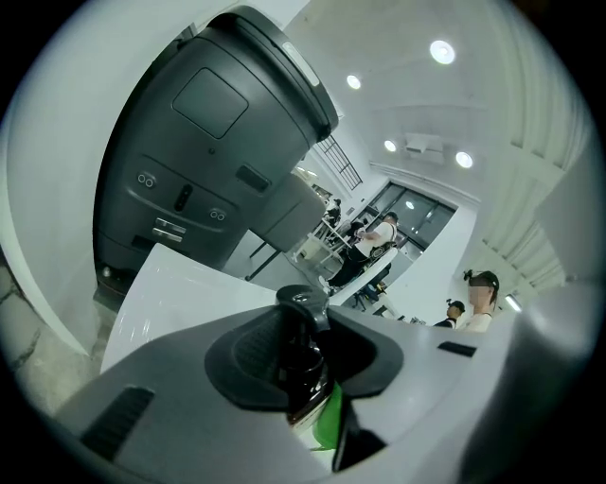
For this image, determine the depth of the spot at (224,216). Tell me briefly. Answer: It's 43.7 cm away.
Compute the depth of the spot at (253,273) in camera coordinates. Tell me briefly. Answer: Estimated at 106.5 cm.
Camera distance of the spot at (283,145)? Tell me briefly. Answer: It's roughly 38.1 cm from the lens.
How far does the spot at (209,193) lie from the point of view of this shot? Tell me briefly. Answer: 36.1 cm from the camera.
State how much farther from the camera the spot at (252,215) is than the spot at (183,288). Tell me briefly. Answer: The spot at (252,215) is farther by 28.4 cm.
